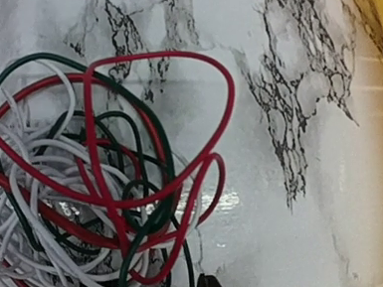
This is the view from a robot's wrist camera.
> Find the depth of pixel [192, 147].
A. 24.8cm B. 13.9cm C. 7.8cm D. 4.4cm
B.
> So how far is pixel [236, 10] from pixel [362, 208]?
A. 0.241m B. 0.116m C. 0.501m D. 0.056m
B.
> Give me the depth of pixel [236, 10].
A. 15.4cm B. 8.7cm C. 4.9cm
A.
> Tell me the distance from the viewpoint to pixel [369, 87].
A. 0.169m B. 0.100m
A.
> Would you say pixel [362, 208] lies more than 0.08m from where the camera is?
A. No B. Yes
B.
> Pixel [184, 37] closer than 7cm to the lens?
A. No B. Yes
A.
